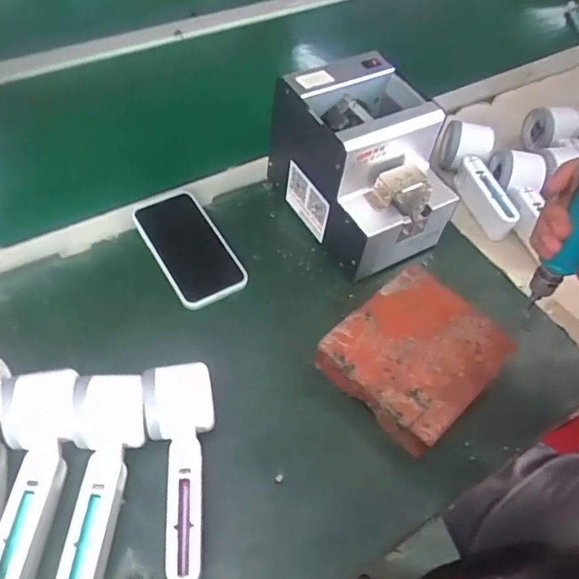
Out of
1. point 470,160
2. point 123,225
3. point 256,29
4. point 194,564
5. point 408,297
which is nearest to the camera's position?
point 194,564

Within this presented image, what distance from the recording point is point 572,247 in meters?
0.43

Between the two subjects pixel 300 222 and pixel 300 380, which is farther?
pixel 300 222

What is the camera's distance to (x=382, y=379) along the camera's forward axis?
46.7 cm

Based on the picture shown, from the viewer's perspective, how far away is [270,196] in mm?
643

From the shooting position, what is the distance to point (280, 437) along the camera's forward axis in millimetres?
473

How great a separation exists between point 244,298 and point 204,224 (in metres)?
0.10

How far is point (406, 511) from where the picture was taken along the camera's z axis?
445 mm

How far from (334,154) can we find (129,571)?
39.4 cm

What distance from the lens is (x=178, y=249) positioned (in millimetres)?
563

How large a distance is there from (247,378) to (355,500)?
143 mm

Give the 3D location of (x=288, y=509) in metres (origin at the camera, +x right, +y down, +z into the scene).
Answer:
(-0.001, 0.182, 0.439)

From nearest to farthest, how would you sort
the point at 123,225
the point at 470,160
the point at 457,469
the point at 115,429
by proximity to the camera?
1. the point at 115,429
2. the point at 457,469
3. the point at 123,225
4. the point at 470,160

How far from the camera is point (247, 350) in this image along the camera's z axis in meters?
0.51

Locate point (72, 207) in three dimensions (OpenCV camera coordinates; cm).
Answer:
(-40.3, -15.2, 97.8)

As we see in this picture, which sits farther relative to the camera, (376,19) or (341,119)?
(376,19)

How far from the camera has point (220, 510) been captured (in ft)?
1.41

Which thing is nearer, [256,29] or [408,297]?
[408,297]

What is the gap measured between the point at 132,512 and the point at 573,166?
0.45 meters

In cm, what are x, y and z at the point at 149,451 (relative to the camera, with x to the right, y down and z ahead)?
(-11.6, 13.4, 43.8)

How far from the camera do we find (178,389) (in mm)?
444

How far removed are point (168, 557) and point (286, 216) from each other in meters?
0.38

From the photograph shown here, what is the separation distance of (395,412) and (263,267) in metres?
0.21
